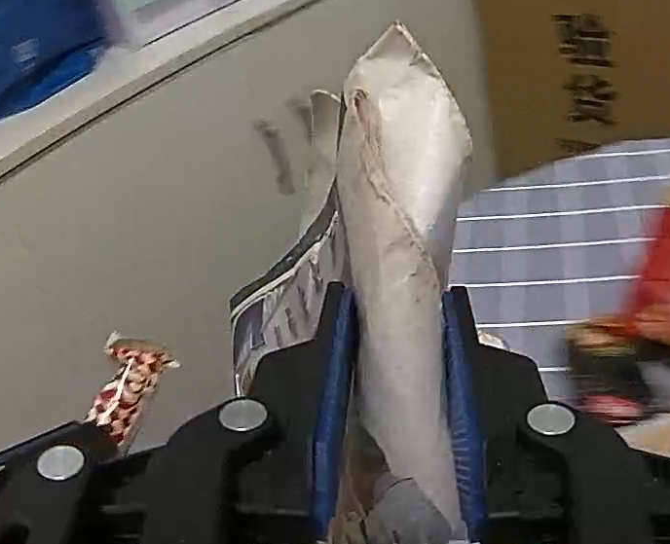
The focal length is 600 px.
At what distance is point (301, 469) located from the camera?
0.257 ft

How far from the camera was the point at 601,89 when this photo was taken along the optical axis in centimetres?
98.3

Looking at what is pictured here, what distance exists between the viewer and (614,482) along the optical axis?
2.59 inches

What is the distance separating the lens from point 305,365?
3.88 inches

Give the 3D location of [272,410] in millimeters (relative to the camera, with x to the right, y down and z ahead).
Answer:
(-10, 21, 90)

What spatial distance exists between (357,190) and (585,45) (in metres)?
1.017

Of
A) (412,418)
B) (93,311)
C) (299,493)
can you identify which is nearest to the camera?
(299,493)

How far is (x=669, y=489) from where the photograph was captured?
0.068 m

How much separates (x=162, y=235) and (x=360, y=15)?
1.504 ft

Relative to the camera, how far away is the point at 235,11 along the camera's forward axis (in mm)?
795

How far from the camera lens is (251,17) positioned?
0.756 meters

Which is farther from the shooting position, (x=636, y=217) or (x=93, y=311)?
(x=93, y=311)

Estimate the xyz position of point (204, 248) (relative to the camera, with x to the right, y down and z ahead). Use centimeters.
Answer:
(-18.2, -2.9, 82.9)

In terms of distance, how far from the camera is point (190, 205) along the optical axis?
0.789m

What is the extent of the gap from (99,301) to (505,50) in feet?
2.823

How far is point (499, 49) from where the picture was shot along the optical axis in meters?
1.086

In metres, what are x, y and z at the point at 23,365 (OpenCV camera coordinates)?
(-0.392, 0.133, 0.684)

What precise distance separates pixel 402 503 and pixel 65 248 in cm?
66.8

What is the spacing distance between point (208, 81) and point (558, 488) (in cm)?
74.9

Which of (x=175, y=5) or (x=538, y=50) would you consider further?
(x=538, y=50)

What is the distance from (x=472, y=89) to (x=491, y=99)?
2.25 inches

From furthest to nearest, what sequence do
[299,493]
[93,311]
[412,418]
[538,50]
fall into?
[538,50] → [93,311] → [412,418] → [299,493]

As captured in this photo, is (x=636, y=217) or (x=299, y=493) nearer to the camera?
(x=299, y=493)
